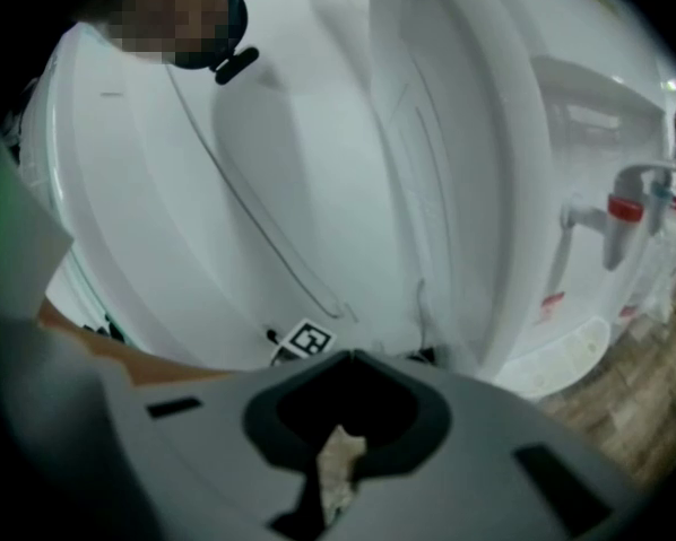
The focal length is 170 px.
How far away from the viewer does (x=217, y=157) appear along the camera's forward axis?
0.981 feet

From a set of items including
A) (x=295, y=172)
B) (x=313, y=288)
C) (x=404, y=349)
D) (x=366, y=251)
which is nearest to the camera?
(x=295, y=172)

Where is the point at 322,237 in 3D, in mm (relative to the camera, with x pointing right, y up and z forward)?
(-34, 72, 370)

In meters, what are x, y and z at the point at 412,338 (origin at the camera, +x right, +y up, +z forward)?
(0.237, -0.221, 0.499)

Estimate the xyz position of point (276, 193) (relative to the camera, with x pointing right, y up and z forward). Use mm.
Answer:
(-131, 161, 332)

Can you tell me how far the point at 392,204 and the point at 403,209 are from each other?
22mm

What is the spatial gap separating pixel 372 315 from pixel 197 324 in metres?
0.505

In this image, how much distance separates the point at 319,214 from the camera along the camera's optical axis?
1.128 ft

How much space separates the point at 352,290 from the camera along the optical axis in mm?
434

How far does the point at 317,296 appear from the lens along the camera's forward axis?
1.502ft

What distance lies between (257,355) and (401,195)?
2.108 feet

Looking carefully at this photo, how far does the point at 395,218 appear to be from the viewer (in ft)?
1.056

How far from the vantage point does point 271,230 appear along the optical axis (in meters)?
0.379

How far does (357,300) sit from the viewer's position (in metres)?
0.448

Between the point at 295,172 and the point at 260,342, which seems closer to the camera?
the point at 295,172

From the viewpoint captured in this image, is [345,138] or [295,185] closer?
[345,138]

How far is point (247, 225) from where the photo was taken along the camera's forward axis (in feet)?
1.244

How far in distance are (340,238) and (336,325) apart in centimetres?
27.5

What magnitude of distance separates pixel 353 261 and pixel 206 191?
1.327ft

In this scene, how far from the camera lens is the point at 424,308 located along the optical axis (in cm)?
42.6

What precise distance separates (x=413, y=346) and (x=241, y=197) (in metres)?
0.660

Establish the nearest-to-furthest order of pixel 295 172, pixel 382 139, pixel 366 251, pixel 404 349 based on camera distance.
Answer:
pixel 382 139 → pixel 295 172 → pixel 366 251 → pixel 404 349

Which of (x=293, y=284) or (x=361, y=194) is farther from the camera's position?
(x=293, y=284)
